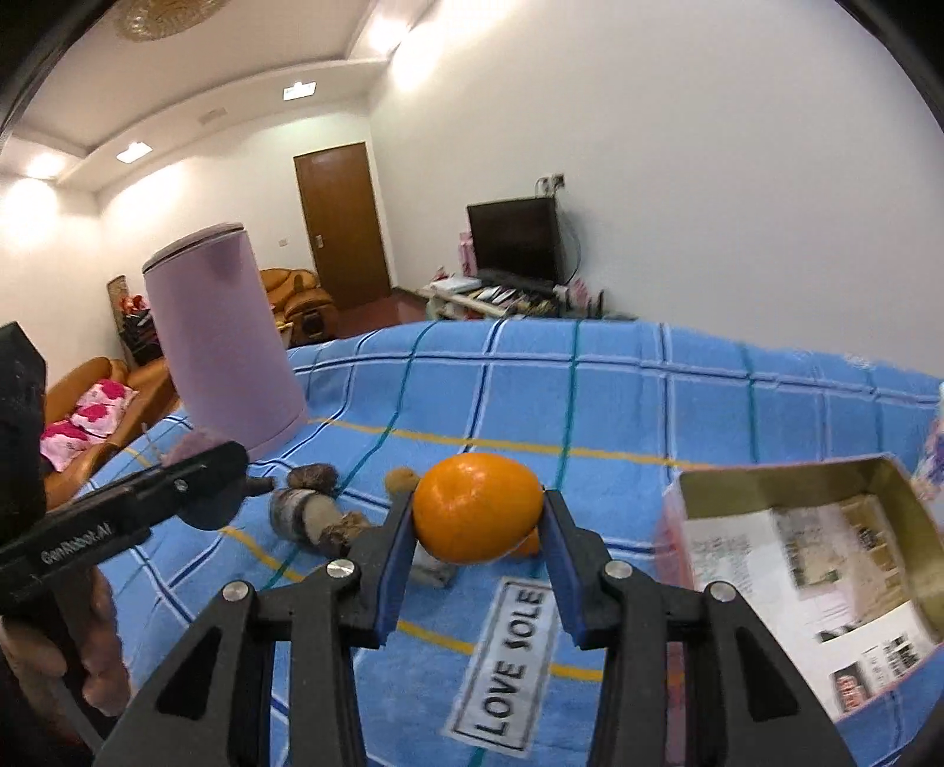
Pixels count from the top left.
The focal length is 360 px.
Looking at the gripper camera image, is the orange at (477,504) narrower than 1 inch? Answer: No
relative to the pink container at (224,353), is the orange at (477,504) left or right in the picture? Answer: Right
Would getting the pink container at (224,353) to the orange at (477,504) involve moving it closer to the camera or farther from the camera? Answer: Closer
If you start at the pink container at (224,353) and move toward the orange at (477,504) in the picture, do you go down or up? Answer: Down
